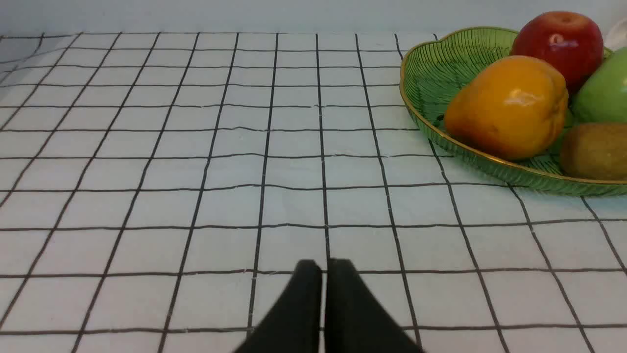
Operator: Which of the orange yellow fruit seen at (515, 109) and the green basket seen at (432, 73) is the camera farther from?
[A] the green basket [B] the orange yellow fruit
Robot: A
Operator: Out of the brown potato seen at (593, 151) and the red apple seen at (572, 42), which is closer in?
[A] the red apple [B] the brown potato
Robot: B
